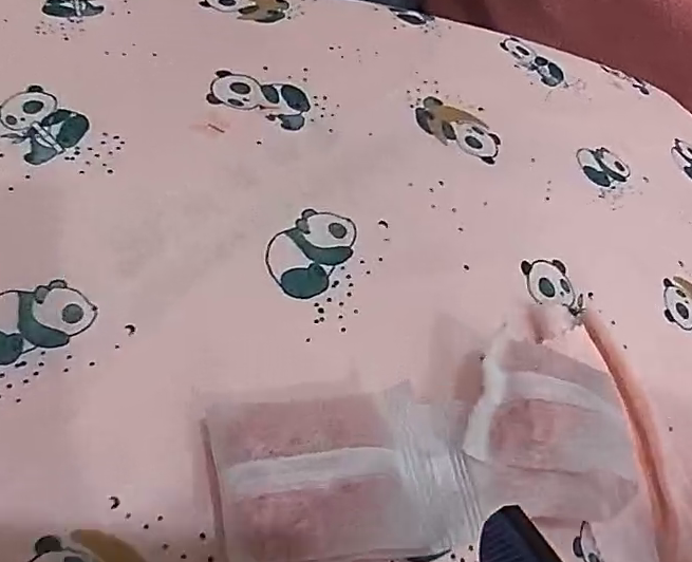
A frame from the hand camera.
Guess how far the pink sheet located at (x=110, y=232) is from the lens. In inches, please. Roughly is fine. around 7 inches
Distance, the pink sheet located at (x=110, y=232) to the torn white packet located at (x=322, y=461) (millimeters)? around 85 millimeters
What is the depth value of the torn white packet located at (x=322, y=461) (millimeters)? around 136 millimeters
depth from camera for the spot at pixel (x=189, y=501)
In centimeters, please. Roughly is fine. around 14 centimeters
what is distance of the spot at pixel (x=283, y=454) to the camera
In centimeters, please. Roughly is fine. around 13 centimeters
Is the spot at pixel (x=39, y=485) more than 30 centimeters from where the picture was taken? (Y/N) N
